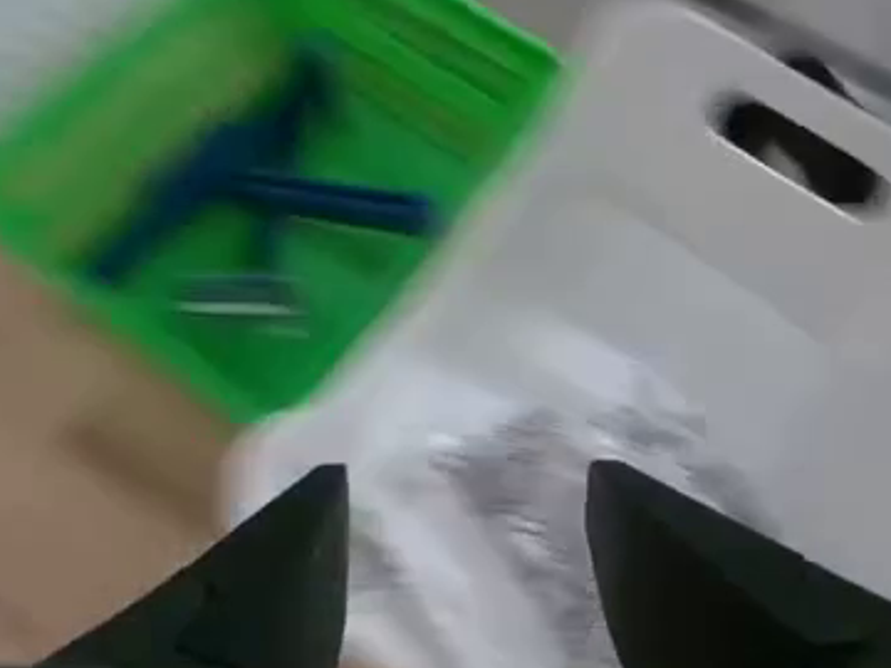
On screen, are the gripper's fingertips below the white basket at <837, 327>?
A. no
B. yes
B
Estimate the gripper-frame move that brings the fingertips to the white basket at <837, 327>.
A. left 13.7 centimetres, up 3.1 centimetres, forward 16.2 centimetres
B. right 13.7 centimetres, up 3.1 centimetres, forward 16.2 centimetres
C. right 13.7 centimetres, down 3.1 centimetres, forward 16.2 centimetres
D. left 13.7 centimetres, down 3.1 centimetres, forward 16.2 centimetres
C
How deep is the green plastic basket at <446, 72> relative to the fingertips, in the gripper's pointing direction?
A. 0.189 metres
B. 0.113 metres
A
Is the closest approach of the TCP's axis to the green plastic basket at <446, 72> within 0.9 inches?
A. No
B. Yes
A
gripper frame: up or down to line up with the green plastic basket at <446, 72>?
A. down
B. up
B
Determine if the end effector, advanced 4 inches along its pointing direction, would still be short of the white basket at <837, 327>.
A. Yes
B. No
A
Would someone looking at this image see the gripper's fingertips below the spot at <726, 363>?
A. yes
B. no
A
